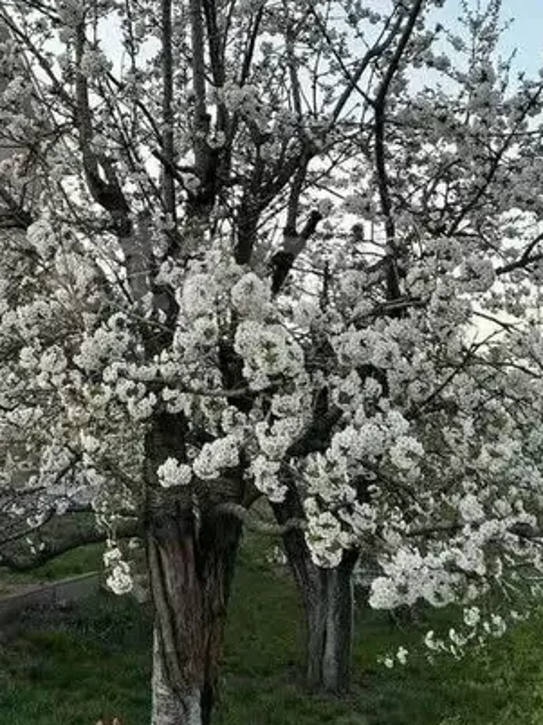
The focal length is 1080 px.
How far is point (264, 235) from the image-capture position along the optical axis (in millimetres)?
6111

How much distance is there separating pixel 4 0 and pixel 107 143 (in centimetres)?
99

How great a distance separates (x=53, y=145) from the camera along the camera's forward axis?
5.58 metres

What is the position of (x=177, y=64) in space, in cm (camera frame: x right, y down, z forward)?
(-55, -175, 622)

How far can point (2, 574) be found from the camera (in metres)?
10.5

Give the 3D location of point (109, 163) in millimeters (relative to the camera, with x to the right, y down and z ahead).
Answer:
(-834, -1025, 5471)

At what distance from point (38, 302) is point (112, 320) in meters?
0.51

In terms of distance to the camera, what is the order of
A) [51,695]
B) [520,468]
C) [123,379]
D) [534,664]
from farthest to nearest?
[51,695]
[520,468]
[123,379]
[534,664]

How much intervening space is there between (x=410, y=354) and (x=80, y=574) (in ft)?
22.9

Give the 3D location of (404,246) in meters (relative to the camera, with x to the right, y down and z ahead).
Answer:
(0.64, -0.56, 5.21)

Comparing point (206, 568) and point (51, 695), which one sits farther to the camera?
point (51, 695)

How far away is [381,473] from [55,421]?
5.70 ft

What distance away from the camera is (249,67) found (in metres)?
5.92

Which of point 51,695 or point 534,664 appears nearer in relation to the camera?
point 534,664

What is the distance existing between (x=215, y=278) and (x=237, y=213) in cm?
138

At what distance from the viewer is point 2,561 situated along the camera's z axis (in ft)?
15.6

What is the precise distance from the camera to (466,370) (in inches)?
219

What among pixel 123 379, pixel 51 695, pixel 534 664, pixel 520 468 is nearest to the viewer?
pixel 534 664

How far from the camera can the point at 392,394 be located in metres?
5.00

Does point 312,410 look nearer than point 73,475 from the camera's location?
Yes

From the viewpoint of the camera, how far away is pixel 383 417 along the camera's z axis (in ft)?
13.7

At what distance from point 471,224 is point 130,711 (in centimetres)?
359

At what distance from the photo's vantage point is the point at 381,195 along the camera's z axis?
4773 millimetres
